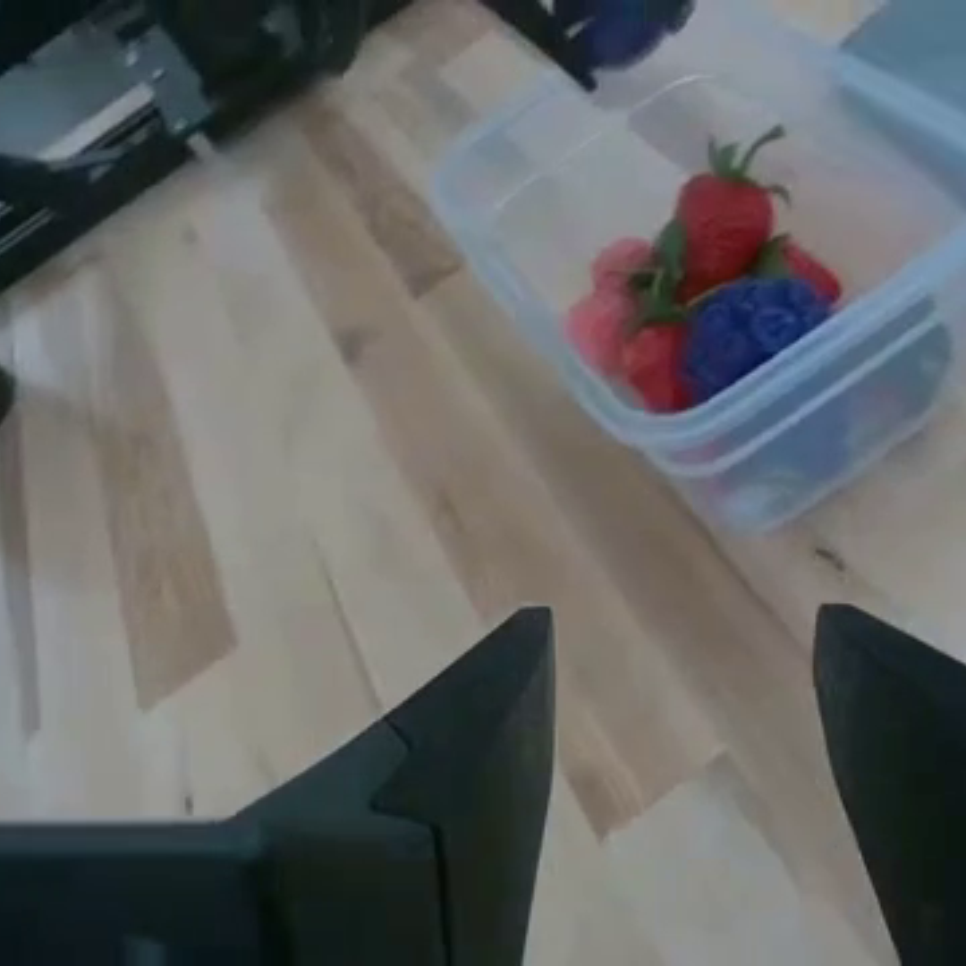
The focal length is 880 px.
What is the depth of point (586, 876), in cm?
23.9
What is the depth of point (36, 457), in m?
0.458
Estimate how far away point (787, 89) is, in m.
0.280
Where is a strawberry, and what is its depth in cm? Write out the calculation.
Position in the image: (723, 213)
Edge pixels: (674, 215), (771, 211)
Size in pixels = √((771 − 674)² + (215 − 211)²) = 97 px
Actual size ≈ 3.4 cm
Depth = focal length × actual size / size in pixels = 880 × 3.4 / 97 = 30.8 cm
